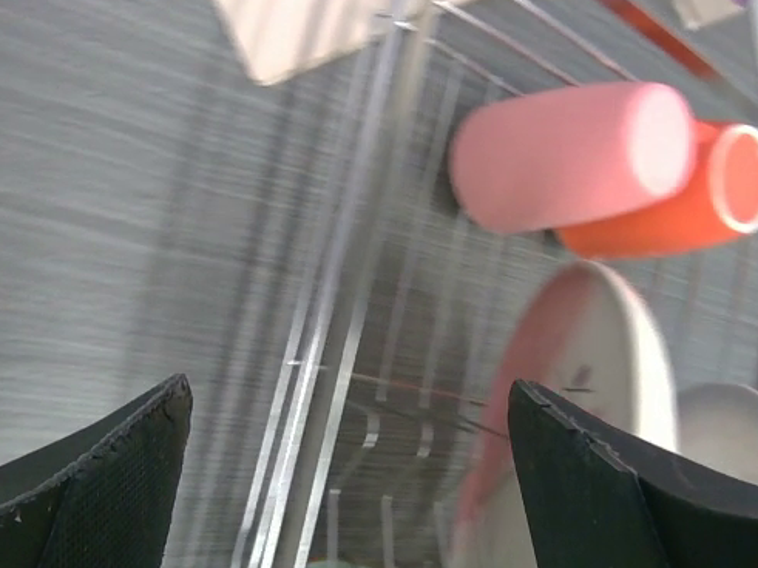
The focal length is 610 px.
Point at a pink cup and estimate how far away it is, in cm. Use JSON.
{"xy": [575, 155], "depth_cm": 28.8}
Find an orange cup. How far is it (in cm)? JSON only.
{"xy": [726, 202], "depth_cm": 31.2}
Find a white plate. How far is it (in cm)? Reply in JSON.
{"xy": [588, 341], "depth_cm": 23.6}
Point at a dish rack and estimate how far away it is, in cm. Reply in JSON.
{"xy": [395, 340], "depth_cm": 36.6}
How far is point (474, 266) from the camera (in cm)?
39.3
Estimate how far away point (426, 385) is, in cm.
37.9
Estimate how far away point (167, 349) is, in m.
0.298
